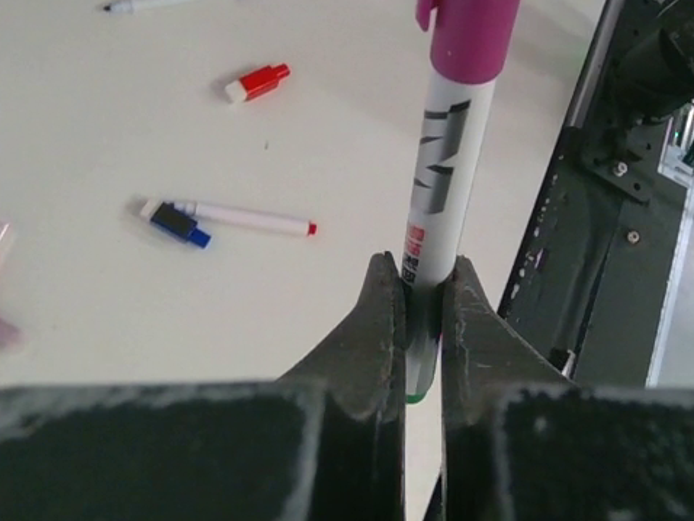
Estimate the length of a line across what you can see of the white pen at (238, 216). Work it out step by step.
True size: about 8.3 cm
Opposite edges: (175, 207), (317, 229)
Size in the image = sqrt((317 - 175)^2 + (229 - 207)^2) = 144 px
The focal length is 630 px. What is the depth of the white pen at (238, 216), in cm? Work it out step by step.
Distance from the camera = focal length * true size / size in the image = 630 * 8.3 / 144 = 36.3 cm
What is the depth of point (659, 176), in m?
0.510
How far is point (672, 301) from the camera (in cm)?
47.9
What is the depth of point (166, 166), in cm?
36.8
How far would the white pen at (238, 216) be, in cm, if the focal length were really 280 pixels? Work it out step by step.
Distance from the camera = focal length * true size / size in the image = 280 * 8.3 / 144 = 16.1 cm
